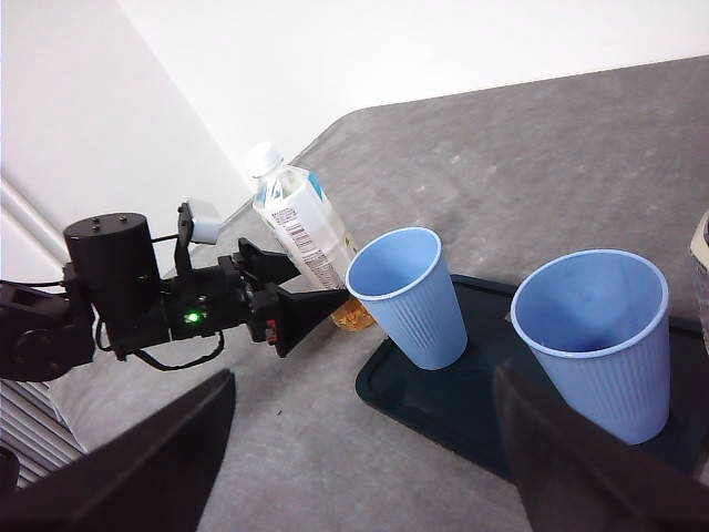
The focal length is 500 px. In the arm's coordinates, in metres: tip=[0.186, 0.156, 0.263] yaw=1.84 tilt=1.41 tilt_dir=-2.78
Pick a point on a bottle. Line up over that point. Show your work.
Bottle: at (305, 237)
Going straight down, the gripper lands: below the picture
Error right in the picture ≈ -0.101 m
Error up in the picture ≈ 0.284 m
Picture right, in the arm's axes = (cos(yaw), sin(yaw)) = (cos(1.84), sin(1.84)) = (-0.266, 0.964)
Picture up, in the arm's axes = (-sin(yaw), cos(yaw)) = (-0.964, -0.266)
Move = error right × picture right + error up × picture up = -0.101 × (-0.266, 0.964) + 0.284 × (-0.964, -0.266) = (-0.247, -0.173) m
Target = tip + move = (0.186, 0.156) + (-0.247, -0.173) = (-0.061, -0.017) m
Distance to move = √((-0.247)² + (-0.173)²) = 0.302 m
Lined up before the move (within 0.02 m)? 0.302 ≥ 0.02, so no
